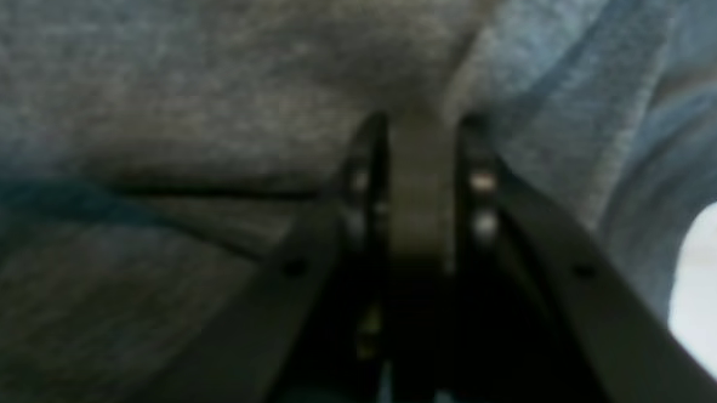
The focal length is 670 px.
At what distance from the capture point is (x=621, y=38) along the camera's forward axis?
0.426 ft

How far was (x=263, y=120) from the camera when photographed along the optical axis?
0.438 feet

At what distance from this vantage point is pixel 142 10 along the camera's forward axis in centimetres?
13.6

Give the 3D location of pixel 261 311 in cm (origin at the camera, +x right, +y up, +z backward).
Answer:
(-1.1, -1.3, -7.9)

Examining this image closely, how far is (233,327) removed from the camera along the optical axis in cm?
7.7

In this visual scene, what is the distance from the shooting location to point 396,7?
130 millimetres

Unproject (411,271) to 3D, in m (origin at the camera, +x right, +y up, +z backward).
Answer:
(0.008, -0.010, -0.091)

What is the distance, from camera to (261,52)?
0.135 m

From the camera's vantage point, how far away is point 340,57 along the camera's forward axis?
5.21 inches

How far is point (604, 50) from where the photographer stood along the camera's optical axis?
130mm

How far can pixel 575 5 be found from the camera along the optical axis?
0.126 metres

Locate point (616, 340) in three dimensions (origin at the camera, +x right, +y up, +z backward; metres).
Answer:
(0.028, -0.015, -0.069)
